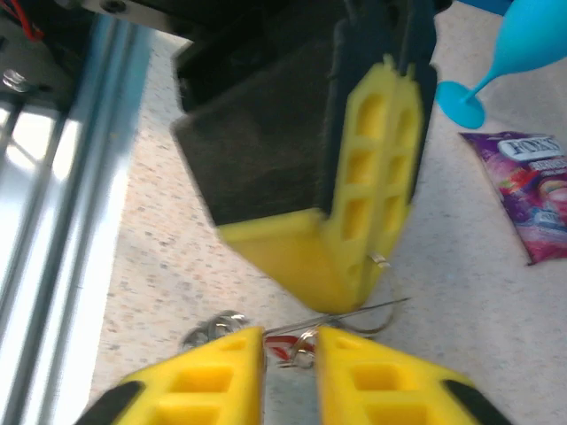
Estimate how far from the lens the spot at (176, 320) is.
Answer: ~22.9 cm
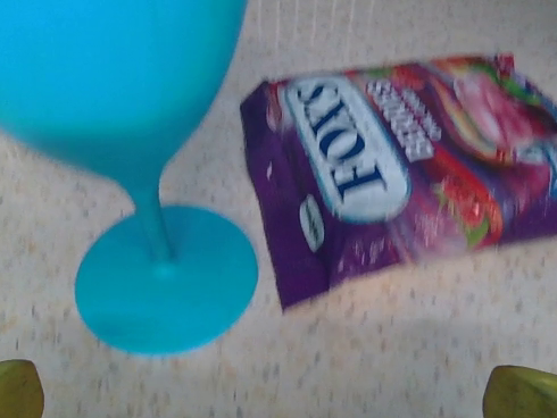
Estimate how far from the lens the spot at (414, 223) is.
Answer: ~17.3 cm
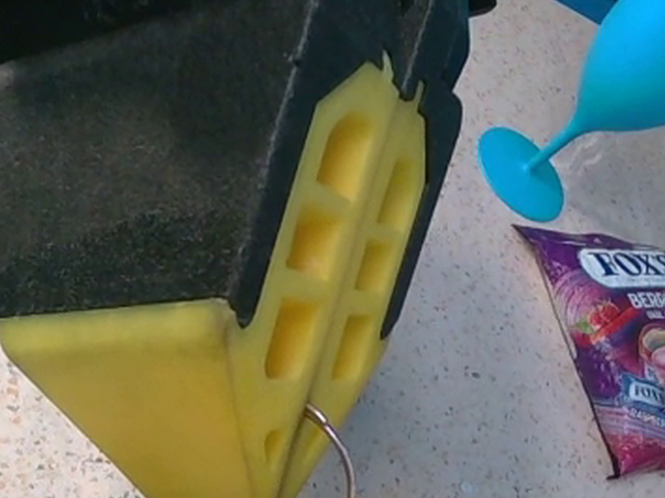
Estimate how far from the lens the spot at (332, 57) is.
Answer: ~8.1 cm
